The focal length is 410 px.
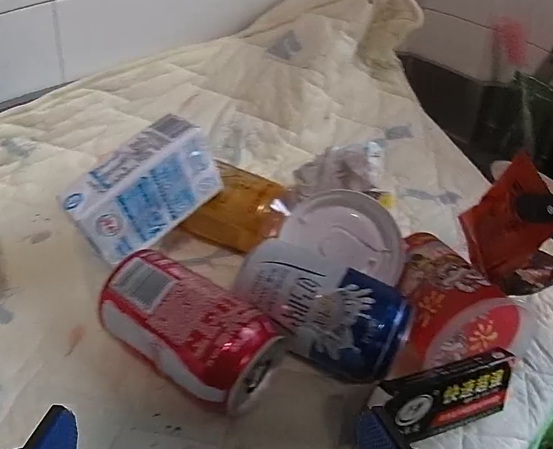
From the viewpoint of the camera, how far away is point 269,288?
0.245 m

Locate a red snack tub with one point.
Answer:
(459,298)

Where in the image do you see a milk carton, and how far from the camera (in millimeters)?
(142,189), 258 millimeters

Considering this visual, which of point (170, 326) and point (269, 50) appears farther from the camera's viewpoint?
point (269, 50)

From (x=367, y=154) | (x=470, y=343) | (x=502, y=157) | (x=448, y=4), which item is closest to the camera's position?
(x=470, y=343)

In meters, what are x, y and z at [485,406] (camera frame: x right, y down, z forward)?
(0.145, 0.112, 0.227)

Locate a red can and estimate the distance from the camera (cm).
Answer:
(191, 331), 20.5 cm

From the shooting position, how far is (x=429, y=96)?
2.422ft

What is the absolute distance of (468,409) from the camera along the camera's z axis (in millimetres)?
221

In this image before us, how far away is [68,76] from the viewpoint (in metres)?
0.413

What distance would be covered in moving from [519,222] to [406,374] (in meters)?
0.125

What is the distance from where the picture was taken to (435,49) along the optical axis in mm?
713

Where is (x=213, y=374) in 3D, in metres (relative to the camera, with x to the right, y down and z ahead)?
(-0.032, 0.076, 0.195)

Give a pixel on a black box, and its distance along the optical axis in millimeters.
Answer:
[452,394], 212 millimeters

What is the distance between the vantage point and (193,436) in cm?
21.1

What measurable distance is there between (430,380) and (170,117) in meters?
0.242

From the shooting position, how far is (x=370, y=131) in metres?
0.538

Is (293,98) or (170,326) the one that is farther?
(293,98)

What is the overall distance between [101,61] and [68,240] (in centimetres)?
23.0

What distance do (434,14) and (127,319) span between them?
77.5cm

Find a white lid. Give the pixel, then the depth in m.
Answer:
[343,236], 0.309 m

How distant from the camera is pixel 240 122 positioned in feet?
1.585
